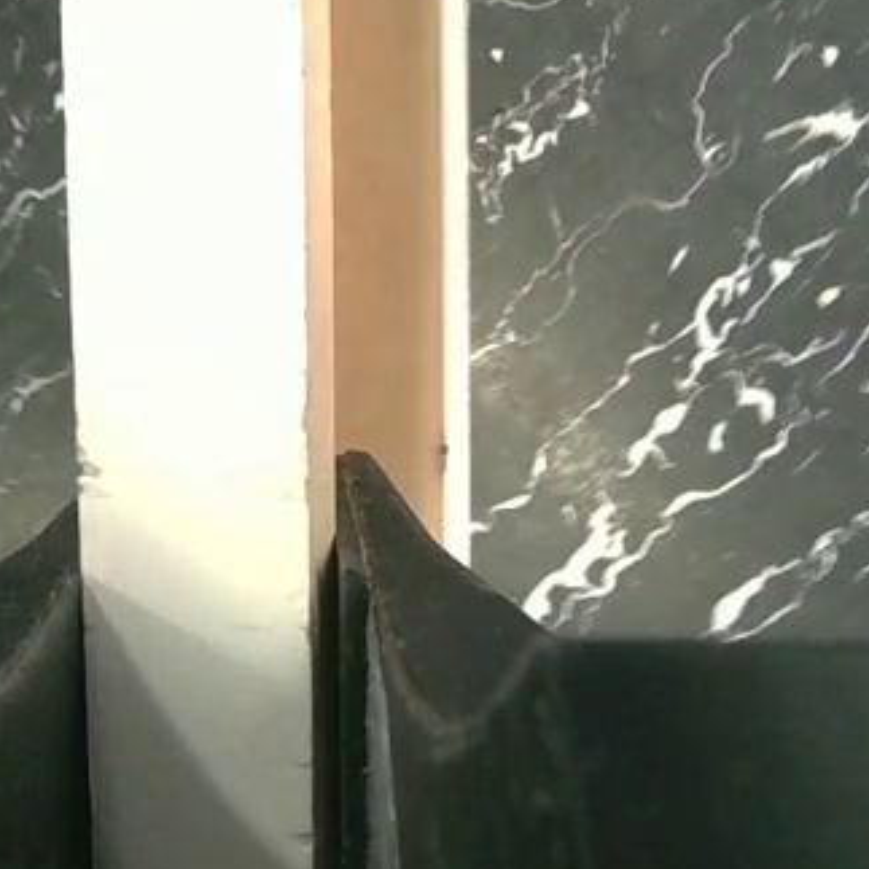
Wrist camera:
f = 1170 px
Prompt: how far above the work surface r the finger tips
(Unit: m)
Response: 0.289

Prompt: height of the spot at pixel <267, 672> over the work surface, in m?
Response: 0.330

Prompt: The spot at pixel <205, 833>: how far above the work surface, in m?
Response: 0.328

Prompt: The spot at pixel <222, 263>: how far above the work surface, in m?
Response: 0.333

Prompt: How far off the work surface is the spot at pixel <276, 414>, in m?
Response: 0.332

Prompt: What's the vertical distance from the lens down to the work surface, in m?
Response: 0.438

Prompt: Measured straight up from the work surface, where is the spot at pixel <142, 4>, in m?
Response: 0.331

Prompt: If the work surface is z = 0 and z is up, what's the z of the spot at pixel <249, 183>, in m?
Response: 0.333

